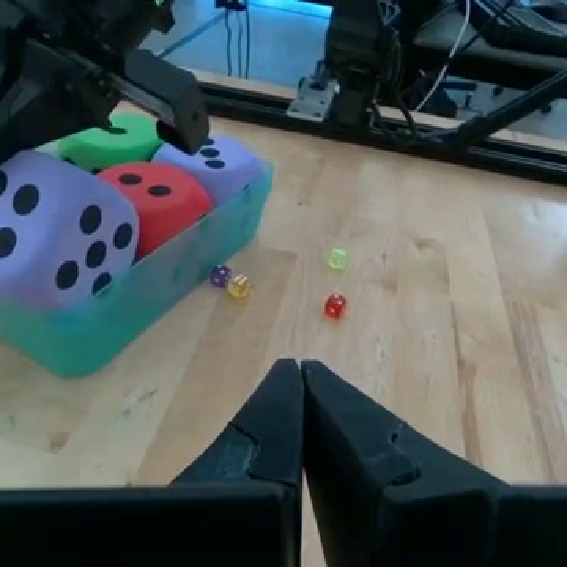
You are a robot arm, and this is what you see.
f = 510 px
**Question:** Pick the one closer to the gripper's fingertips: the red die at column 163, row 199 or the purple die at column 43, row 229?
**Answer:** the purple die

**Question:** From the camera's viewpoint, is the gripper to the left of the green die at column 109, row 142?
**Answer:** no

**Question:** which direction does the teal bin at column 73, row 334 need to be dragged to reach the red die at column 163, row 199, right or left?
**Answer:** right

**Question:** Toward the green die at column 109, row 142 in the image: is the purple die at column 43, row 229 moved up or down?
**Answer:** up

